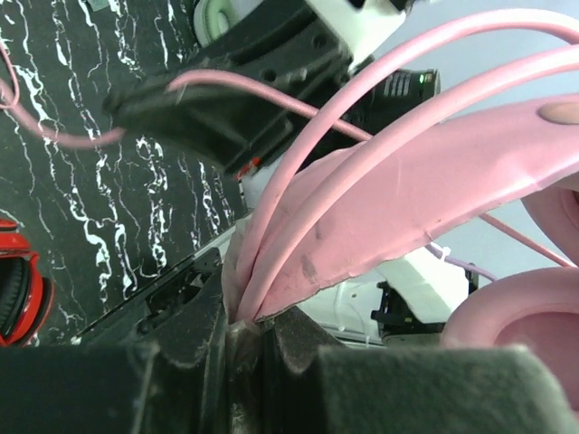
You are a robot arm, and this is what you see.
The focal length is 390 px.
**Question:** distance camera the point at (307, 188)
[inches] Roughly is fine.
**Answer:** 4

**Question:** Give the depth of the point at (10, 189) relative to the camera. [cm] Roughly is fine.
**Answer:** 40

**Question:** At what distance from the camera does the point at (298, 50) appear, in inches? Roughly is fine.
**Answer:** 8

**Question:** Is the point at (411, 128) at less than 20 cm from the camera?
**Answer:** Yes

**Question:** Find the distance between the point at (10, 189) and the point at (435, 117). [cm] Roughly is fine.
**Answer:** 46

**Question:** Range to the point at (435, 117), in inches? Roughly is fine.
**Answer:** 4

